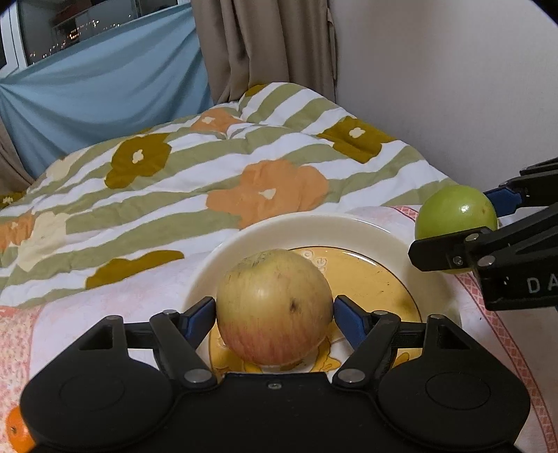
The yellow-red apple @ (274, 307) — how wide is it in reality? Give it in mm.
That'd be about 65 millimetres.

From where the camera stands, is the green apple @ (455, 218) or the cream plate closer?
the green apple

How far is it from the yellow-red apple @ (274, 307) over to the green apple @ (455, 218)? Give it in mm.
Close to 106 millimetres.

